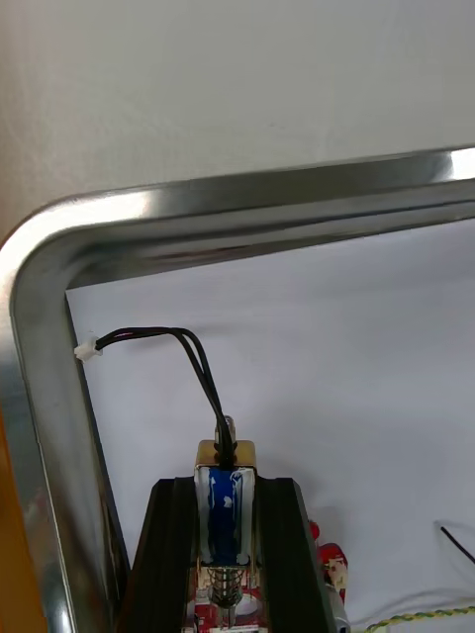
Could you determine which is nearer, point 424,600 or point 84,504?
point 84,504

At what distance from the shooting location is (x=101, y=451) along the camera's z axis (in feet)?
0.525

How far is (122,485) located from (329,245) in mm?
132

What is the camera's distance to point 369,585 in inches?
6.91

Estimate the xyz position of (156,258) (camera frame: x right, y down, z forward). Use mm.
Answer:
(-28, -19, 154)

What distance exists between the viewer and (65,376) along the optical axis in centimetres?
14.8

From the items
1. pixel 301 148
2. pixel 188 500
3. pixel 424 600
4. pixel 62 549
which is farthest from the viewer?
pixel 424 600

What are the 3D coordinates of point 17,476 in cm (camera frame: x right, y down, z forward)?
(-7.3, 5.8, 13.3)

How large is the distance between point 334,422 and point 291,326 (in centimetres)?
4.6

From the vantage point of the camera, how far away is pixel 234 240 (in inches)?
6.01

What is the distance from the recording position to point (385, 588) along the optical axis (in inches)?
6.94

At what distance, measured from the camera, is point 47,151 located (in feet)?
0.500

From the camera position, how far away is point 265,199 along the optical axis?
128mm

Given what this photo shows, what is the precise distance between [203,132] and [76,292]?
81 mm

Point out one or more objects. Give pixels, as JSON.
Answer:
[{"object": "black cable", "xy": [204, 370]}]

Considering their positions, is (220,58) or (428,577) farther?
(428,577)

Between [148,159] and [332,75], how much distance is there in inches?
3.22

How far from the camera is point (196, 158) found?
0.156 m
